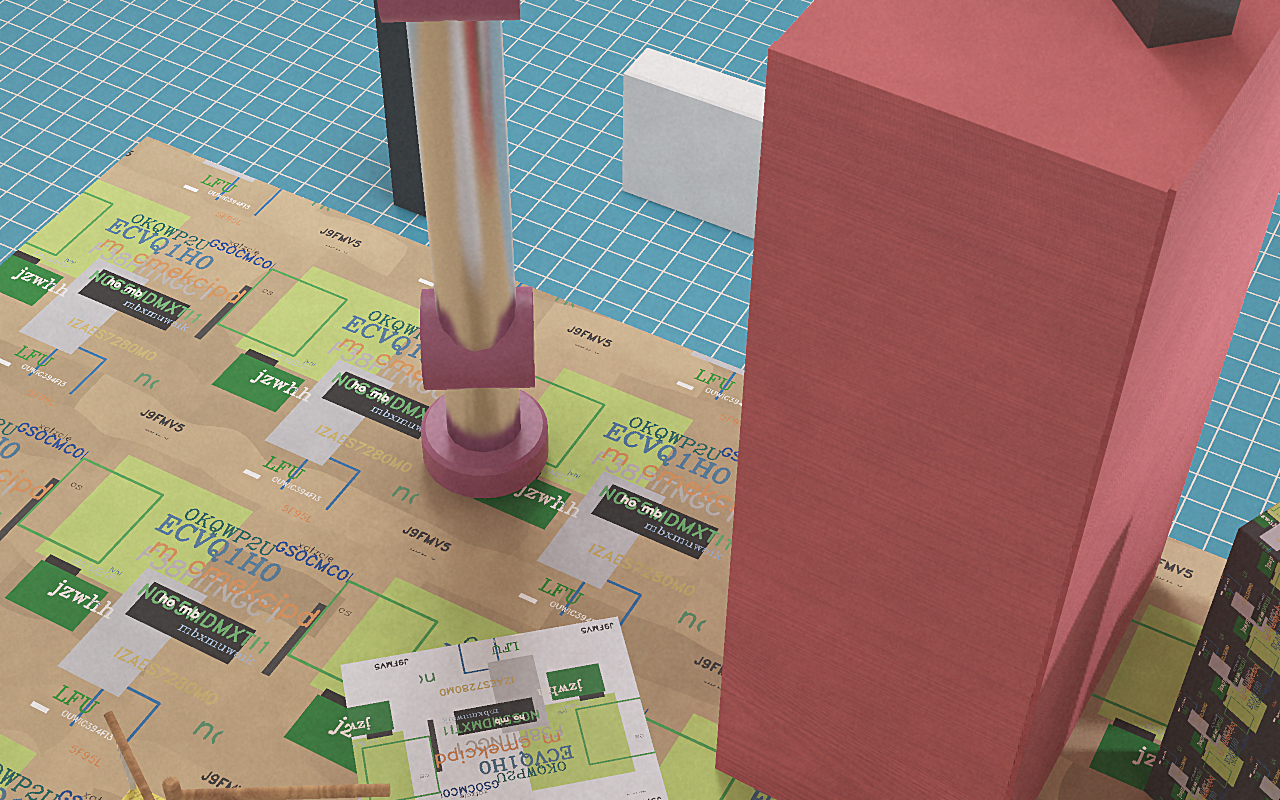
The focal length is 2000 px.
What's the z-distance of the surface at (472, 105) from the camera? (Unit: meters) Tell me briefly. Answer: Somewhere near 1.27 m.
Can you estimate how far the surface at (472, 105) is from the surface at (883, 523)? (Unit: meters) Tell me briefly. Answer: 0.38 m
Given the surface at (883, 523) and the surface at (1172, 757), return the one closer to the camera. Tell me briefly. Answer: the surface at (883, 523)
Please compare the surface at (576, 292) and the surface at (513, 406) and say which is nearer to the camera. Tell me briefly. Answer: It looks like the surface at (513, 406) is nearer.
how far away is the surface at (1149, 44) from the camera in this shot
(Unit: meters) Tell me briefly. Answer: Depth: 0.97 m.
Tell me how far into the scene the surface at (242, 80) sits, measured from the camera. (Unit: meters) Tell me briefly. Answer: 3.47 m or so.
